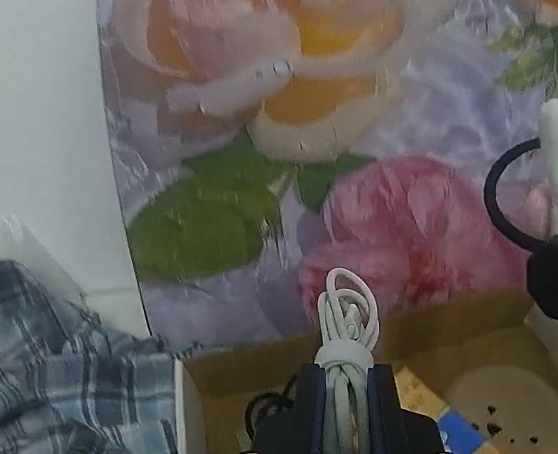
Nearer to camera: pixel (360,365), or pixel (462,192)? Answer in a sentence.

Checking pixel (360,365) against pixel (462,192), the one with less depth is pixel (360,365).

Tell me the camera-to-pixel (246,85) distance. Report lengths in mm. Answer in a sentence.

Measured from the camera, pixel (246,85) is 252 mm away.

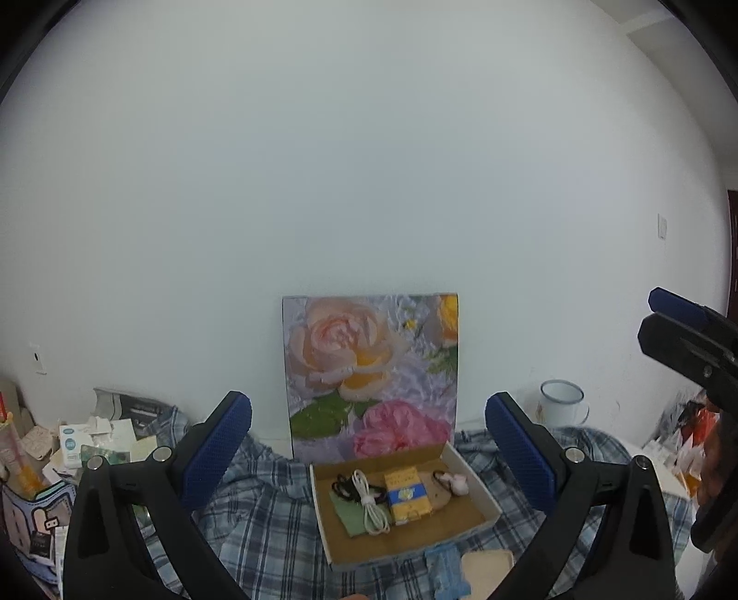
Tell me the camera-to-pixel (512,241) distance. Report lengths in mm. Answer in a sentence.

Measured from the camera, pixel (512,241) is 502 mm away.

